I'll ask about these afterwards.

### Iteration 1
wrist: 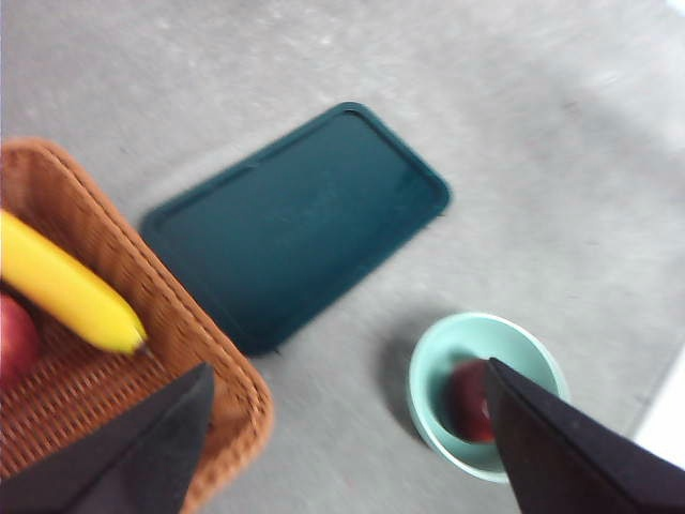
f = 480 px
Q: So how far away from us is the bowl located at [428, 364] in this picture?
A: 404 mm
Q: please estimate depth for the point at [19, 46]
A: 479 mm
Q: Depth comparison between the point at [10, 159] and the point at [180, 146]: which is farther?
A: The point at [180, 146]

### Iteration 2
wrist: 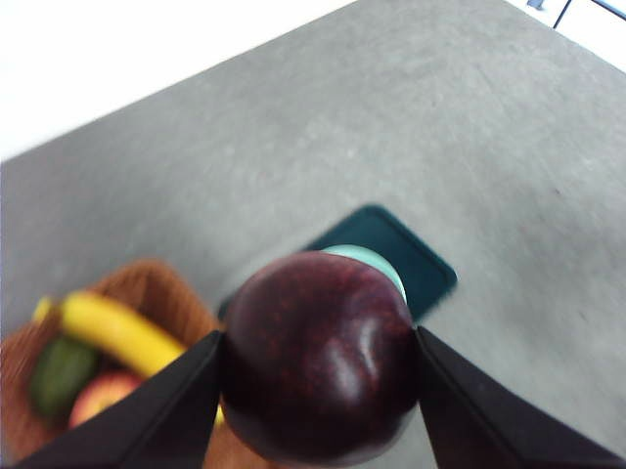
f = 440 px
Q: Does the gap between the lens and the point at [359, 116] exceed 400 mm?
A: Yes

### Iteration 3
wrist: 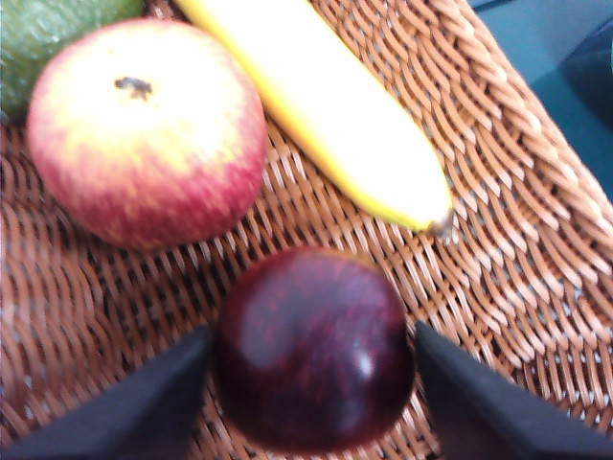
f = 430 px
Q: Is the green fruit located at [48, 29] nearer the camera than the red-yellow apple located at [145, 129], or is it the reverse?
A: The red-yellow apple
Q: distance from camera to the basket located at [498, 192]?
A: 157 mm
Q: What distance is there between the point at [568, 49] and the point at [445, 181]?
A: 140 mm
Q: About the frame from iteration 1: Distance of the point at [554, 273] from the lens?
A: 485 mm

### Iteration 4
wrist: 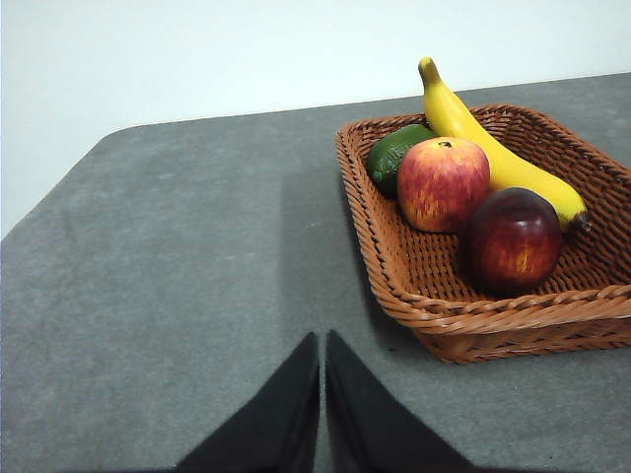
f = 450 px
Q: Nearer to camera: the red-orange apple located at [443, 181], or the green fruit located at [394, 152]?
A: The red-orange apple
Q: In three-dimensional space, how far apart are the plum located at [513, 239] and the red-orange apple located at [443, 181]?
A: 76 mm
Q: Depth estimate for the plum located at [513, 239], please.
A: 263 mm
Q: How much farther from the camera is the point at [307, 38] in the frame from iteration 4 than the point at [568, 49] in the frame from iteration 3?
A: 429 mm

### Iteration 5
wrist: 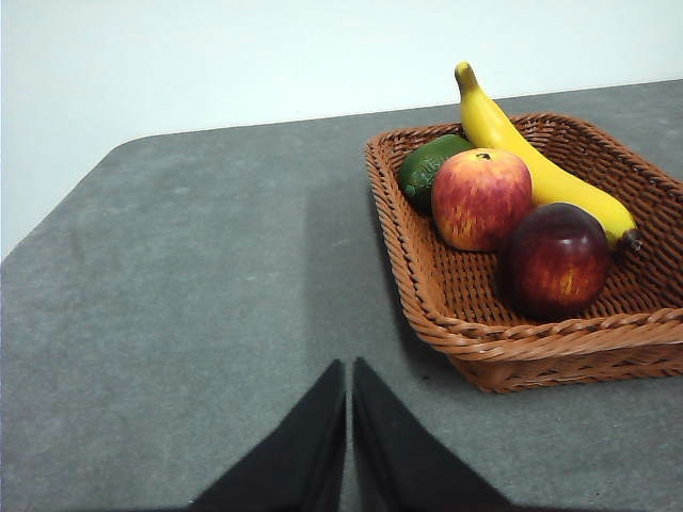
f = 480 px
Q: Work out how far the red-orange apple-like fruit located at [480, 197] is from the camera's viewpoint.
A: 321 mm

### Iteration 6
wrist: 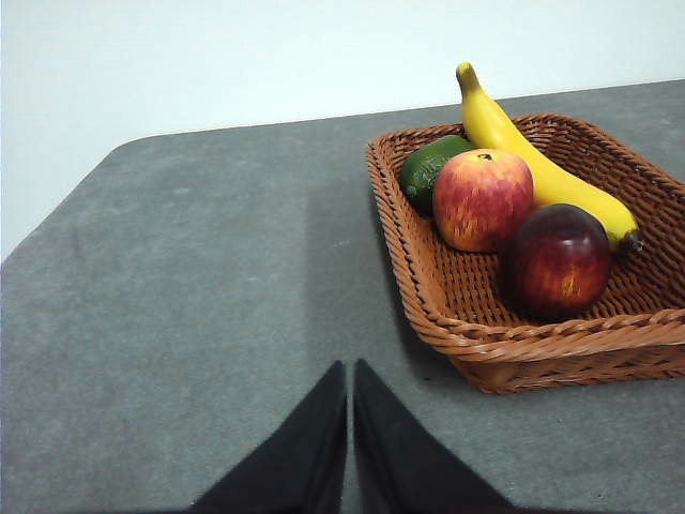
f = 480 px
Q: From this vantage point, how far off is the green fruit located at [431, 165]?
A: 387 mm
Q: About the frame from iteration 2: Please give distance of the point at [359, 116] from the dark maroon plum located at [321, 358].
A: 649 mm
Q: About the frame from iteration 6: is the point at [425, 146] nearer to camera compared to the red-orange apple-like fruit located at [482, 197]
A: No
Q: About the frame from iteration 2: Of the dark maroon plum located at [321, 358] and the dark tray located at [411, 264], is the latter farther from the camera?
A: Yes
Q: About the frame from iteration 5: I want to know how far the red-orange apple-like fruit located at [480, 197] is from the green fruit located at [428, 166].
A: 76 mm
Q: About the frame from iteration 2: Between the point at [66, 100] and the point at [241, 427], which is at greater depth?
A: The point at [66, 100]
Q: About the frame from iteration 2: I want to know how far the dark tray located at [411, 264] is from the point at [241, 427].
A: 481 mm
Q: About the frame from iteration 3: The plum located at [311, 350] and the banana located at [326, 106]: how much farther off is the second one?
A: 51 mm
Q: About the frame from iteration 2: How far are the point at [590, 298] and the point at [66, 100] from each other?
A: 737 mm
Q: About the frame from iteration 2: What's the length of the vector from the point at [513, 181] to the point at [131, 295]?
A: 544 mm
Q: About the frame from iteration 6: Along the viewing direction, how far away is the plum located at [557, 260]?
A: 264 mm
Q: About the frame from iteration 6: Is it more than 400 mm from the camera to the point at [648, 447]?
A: No
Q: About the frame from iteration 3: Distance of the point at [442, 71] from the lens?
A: 165 mm
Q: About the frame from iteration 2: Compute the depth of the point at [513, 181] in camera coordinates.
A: 666 mm
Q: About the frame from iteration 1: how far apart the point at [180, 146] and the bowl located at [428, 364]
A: 305 mm
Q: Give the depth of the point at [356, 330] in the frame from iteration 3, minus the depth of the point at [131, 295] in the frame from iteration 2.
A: -369 mm
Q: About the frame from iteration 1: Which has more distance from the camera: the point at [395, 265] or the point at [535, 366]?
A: The point at [395, 265]
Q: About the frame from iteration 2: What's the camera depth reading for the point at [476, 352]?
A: 520 mm
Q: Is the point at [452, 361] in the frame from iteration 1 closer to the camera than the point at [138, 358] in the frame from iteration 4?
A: No
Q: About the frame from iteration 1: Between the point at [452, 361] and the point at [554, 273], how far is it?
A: 155 mm
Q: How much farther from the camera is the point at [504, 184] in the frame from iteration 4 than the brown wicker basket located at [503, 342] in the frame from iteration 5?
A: 143 mm
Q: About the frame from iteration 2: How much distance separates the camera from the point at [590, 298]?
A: 572 mm
